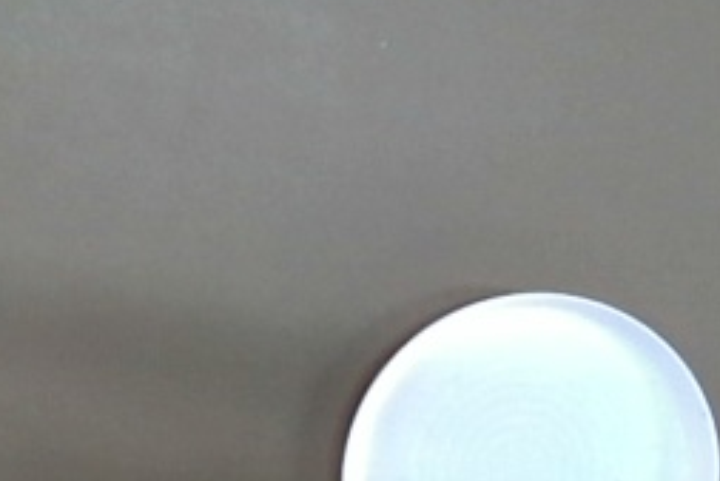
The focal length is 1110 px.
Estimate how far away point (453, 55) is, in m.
0.53
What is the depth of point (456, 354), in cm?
54.0
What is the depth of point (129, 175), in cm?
53.8
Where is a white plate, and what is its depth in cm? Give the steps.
Pixel: (536, 456)
Endpoints: (342, 476), (718, 476)
Apparent span = 718 − 342 = 376 px
Actual span ≈ 18.6 cm
Depth = focal length × actual span / apparent span = 1110 × 18.6 / 376 = 54.9 cm
